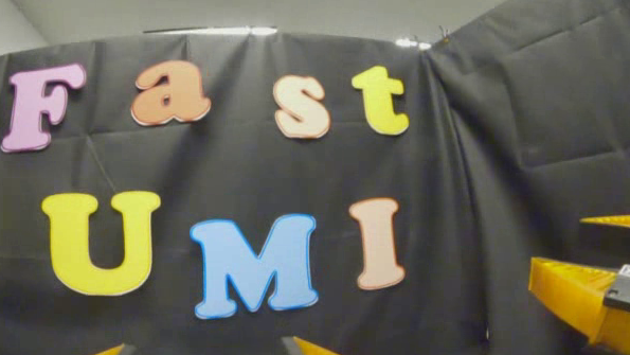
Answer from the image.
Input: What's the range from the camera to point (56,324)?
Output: Approximately 67.7 cm
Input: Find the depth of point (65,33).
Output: Approximately 257.4 cm
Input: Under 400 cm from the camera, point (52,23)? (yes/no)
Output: Yes
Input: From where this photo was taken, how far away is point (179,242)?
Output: Approximately 89.9 cm
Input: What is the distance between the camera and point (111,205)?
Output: Approximately 84.0 cm
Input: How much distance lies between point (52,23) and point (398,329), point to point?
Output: Approximately 400.5 cm
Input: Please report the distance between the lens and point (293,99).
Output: Approximately 114.3 cm
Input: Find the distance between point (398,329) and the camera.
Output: Approximately 105.4 cm
